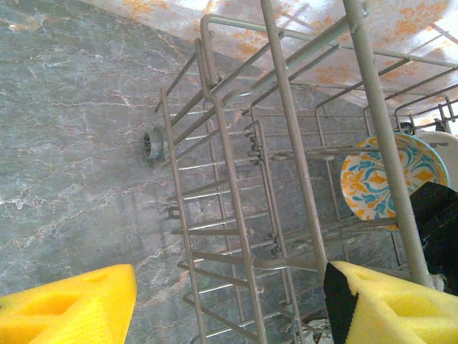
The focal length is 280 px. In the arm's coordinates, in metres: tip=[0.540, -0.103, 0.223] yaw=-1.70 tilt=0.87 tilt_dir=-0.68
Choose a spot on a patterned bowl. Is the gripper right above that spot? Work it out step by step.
Patterned bowl: pixel (363, 177)
Spot straight below the gripper: (116, 259)
Offset right in the picture ~ 0.308 m
Offset up in the picture ~ 0.103 m
Picture right, in the arm's axes = (cos(yaw), sin(yaw)) = (cos(-1.70), sin(-1.70)) = (-0.129, -0.992)
Picture up, in the arm's axes = (-sin(yaw), cos(yaw)) = (0.992, -0.129)
Move = offset right * picture right + offset up * picture up = 0.308 * (-0.129, -0.992) + 0.103 * (0.992, -0.129) = (0.062, -0.319) m
Goal = tip + move = (0.540, -0.103) + (0.062, -0.319) = (0.602, -0.422) m
Distance to move = sqrt(0.062**2 + (-0.319)**2) = 0.325 m
Lined up (within 0.02 m)? 0.325 >= 0.02, so no
